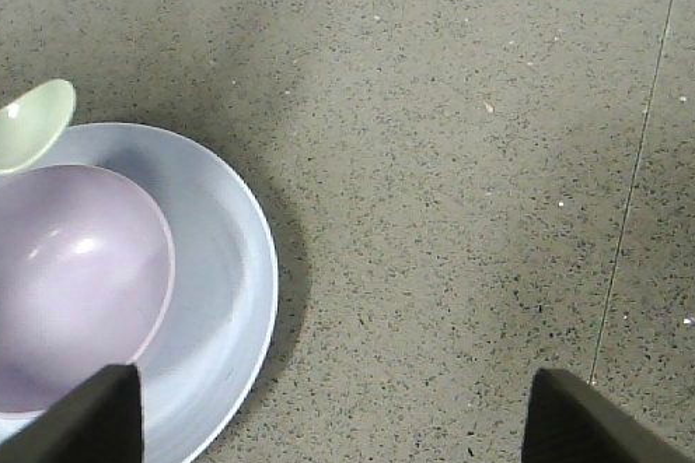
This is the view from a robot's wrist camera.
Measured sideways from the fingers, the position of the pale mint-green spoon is 136mm to the left.
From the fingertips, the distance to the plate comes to 265mm.
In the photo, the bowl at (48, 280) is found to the left of the gripper.
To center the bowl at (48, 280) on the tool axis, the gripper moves 164mm to the left and 91mm down.
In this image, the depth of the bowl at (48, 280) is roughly 399mm.
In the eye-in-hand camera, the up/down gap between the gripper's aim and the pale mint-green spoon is 9mm up.
